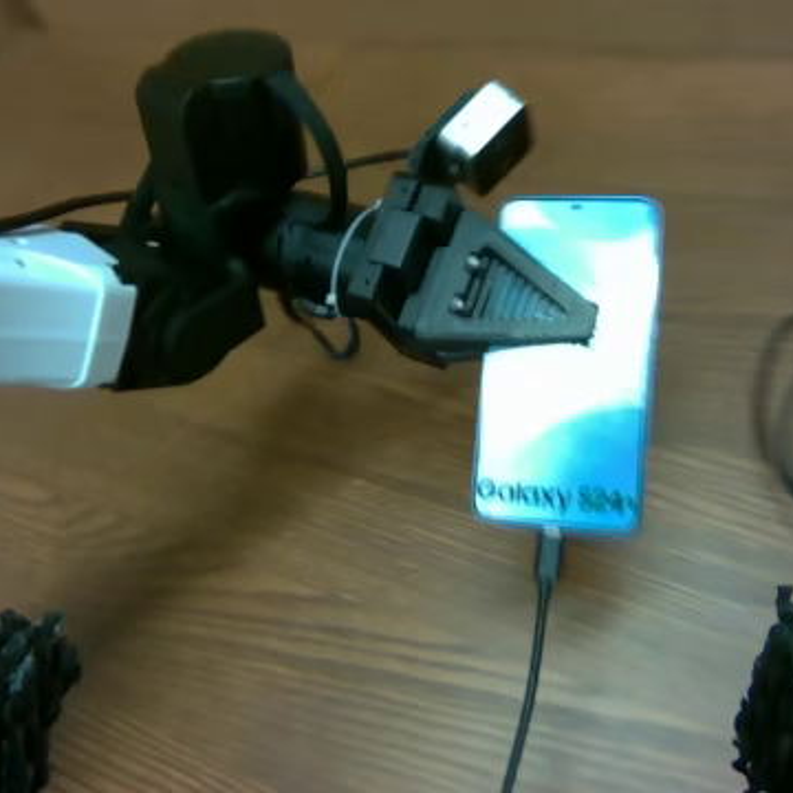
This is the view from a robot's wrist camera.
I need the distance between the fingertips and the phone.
around 23.8 cm

